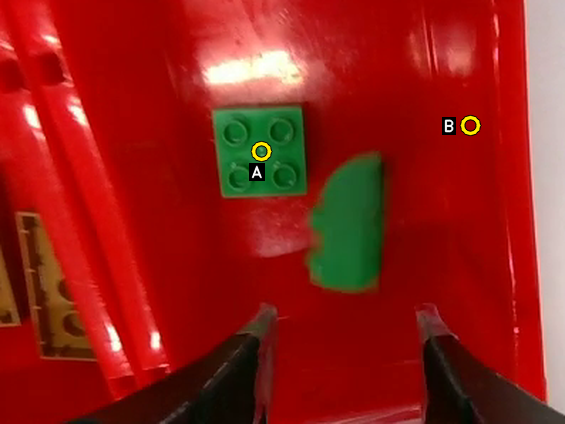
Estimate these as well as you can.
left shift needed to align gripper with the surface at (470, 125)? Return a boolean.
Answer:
false
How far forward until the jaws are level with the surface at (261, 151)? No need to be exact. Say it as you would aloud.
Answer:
three inches
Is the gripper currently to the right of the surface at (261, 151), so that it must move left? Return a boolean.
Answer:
true
